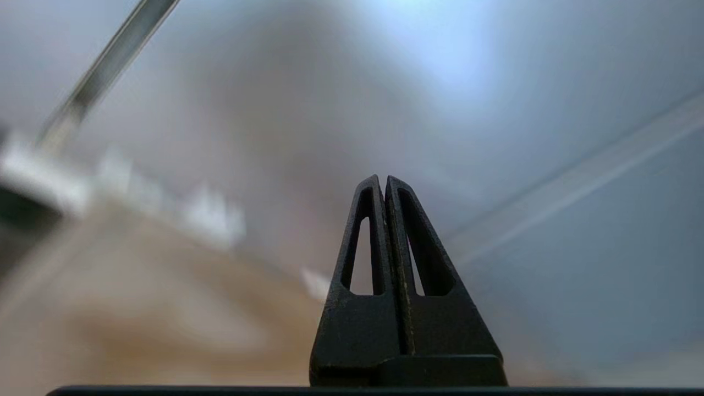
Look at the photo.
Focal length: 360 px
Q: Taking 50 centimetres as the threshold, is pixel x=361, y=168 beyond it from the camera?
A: no
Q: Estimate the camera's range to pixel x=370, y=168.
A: 37.0 centimetres
